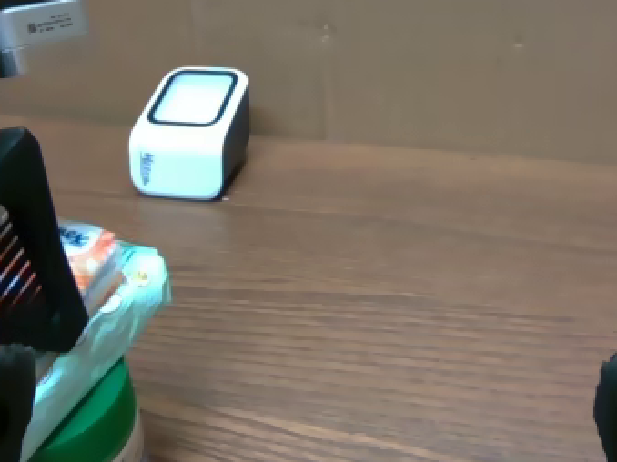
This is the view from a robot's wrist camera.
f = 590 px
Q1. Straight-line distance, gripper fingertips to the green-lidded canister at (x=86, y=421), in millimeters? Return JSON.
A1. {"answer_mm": 153}

